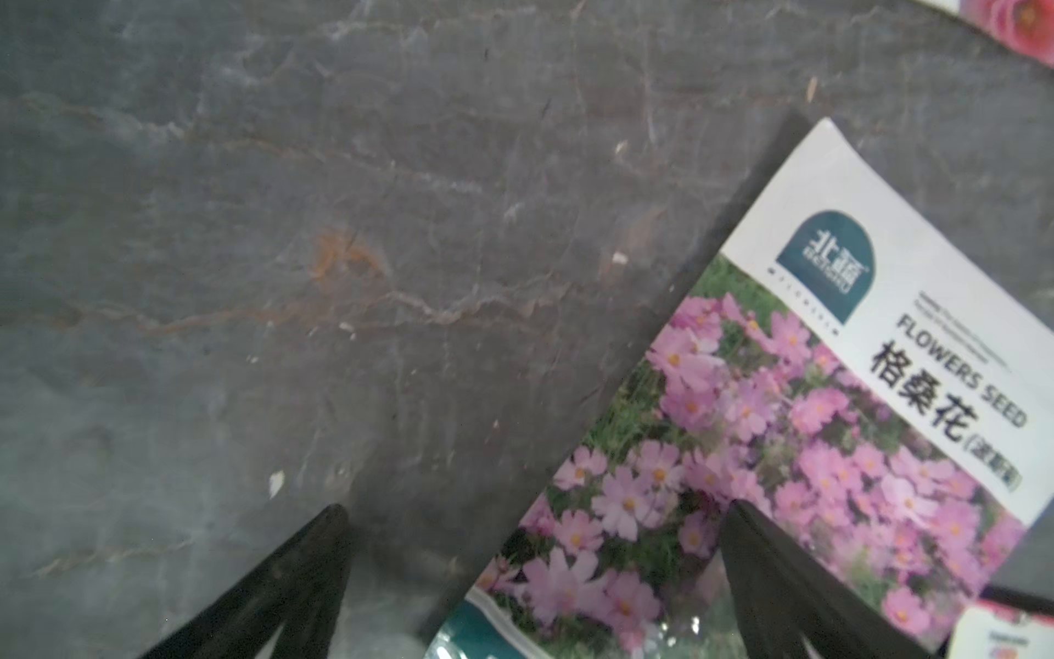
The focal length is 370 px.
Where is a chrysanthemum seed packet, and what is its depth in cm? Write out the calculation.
Location: (840, 387)
Edges: (623, 383), (952, 626)
Apparent size = sqrt((952 - 623)**2 + (626 - 383)**2) = 409 px
Real size ~ 11.7 cm
Depth = focal length * real size / apparent size = 370 * 11.7 / 409 = 10.6 cm
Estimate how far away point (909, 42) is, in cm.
10.2
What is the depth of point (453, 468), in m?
0.10
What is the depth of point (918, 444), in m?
0.10
